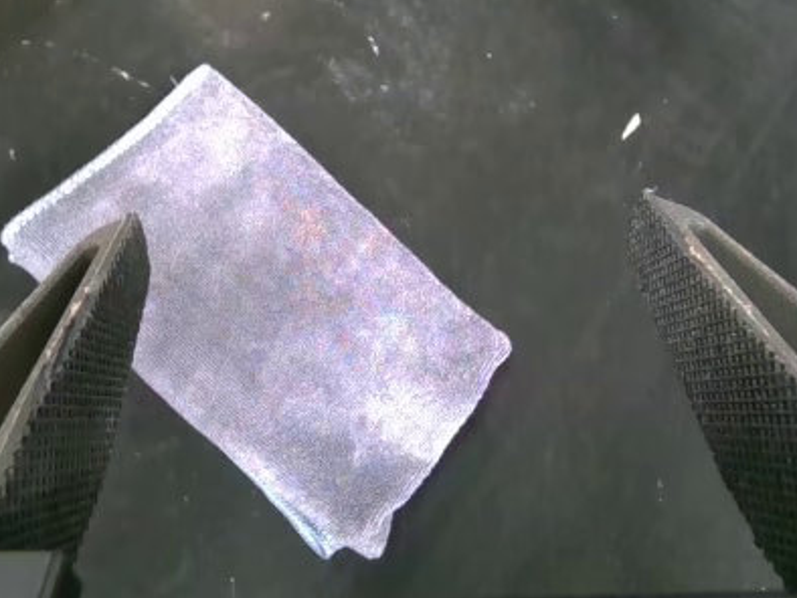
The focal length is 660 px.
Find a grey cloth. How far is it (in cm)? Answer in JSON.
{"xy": [318, 354], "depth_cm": 25.2}
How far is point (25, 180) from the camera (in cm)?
25.8
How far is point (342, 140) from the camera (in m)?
0.30
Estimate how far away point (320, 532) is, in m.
0.24
